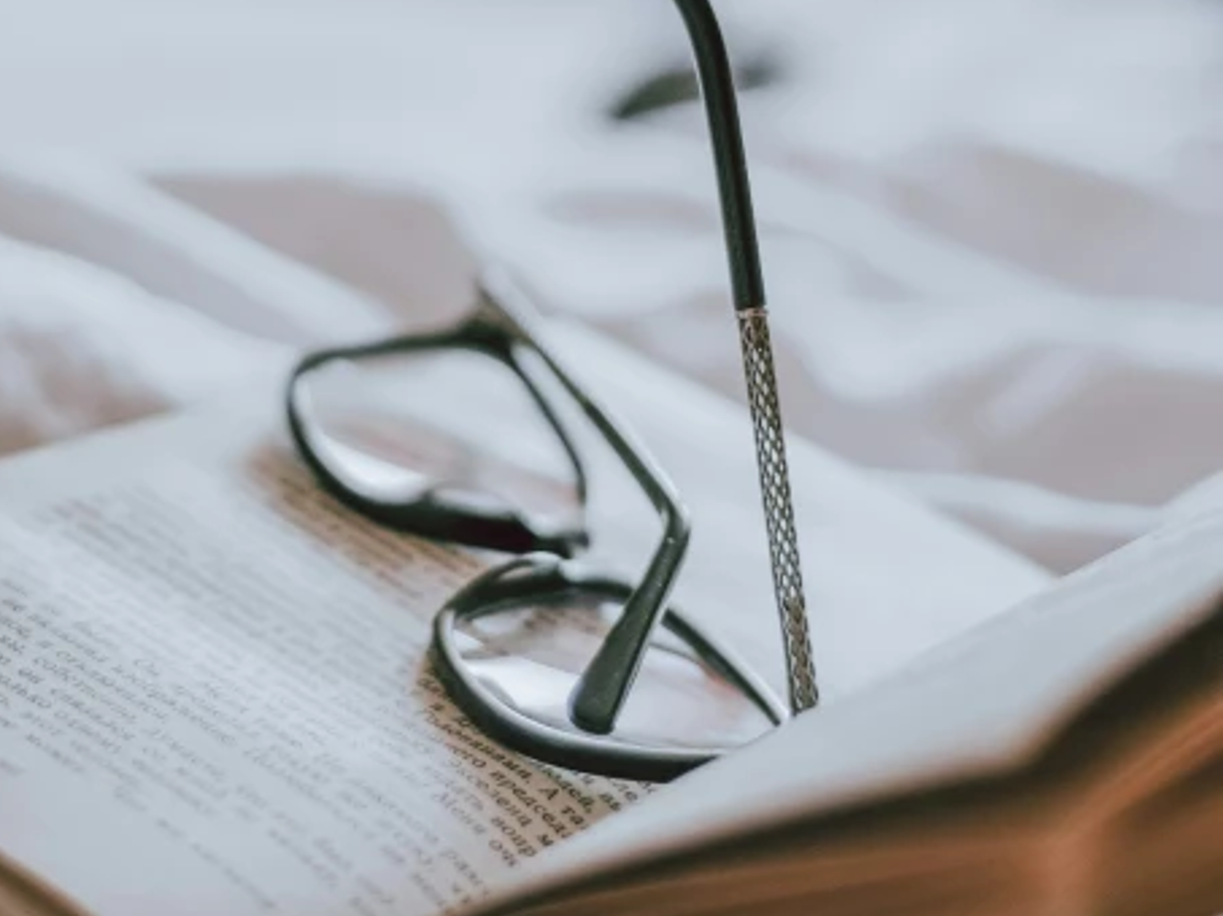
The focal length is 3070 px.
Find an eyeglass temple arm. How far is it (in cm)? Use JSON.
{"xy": [730, 155], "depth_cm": 37.4}
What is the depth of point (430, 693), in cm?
36.9
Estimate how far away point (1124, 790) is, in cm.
27.7
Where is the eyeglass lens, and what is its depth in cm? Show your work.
Location: (441, 436)
Edges: (298, 390), (579, 482)
Size in the image = √((579 − 298)² + (482 − 390)²) = 296 px
True size ≈ 4.4 cm
Distance = focal length × true size / size in the image = 3070 × 4.4 / 296 = 45.6 cm
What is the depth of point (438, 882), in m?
0.328
